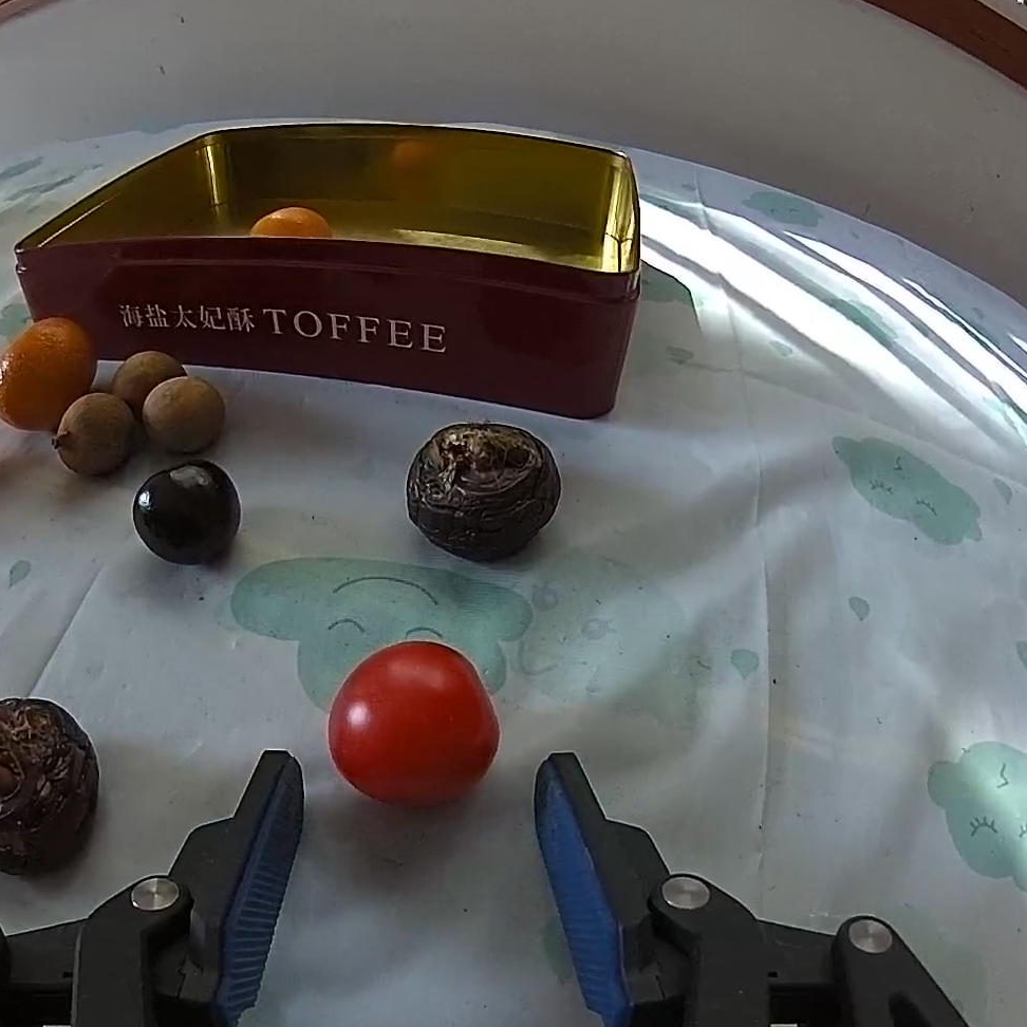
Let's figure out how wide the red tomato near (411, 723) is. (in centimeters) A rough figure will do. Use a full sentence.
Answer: To fit around the red tomato near (411, 723), the fingers should spread 3 centimeters.
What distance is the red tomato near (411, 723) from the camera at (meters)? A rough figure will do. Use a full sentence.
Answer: The distance between the lens and the red tomato near (411, 723) is 0.11 meters.
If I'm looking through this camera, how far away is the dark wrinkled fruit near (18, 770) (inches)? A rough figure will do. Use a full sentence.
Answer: From the lens, the dark wrinkled fruit near (18, 770) is about 4 inches away.
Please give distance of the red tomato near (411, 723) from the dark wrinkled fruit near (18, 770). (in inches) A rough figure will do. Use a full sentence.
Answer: The vector from the red tomato near (411, 723) to the dark wrinkled fruit near (18, 770) has a length of 3 inches.
